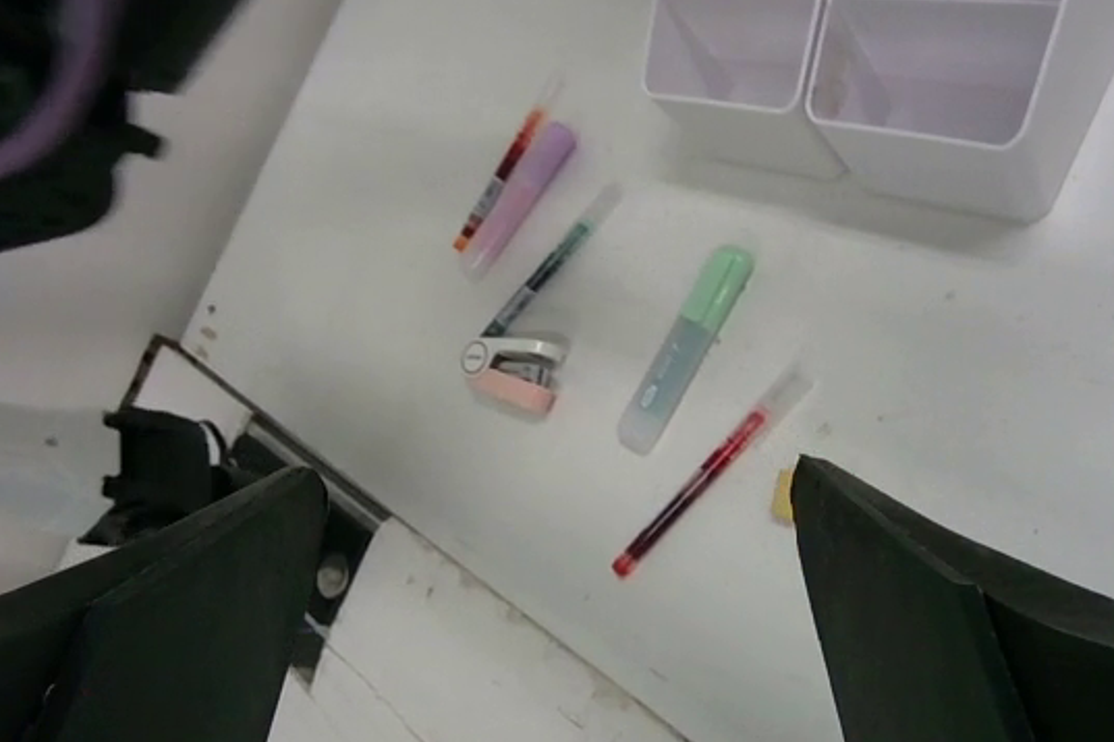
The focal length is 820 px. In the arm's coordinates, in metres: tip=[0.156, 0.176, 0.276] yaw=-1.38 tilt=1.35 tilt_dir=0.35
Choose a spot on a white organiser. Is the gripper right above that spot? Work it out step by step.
White organiser: at (976, 11)
Going straight down, the gripper lands at: (931, 625)
Gap right in the picture: about 0.079 m
Gap up in the picture: about 0.208 m
Picture right, in the arm's axes = (cos(yaw), sin(yaw)) = (cos(-1.38), sin(-1.38)) = (0.190, -0.982)
Picture up, in the arm's axes = (-sin(yaw), cos(yaw)) = (0.982, 0.190)
Move = gap right * picture right + gap up * picture up = 0.079 * (0.190, -0.982) + 0.208 * (0.982, 0.190) = (0.219, -0.038) m
Target = tip + move = (0.156, 0.176) + (0.219, -0.038) = (0.375, 0.138) m
Distance to move = sqrt(0.219^2 + (-0.038)^2) = 0.222 m
Lined up (within 0.02 m)? 0.222 >= 0.02, so no
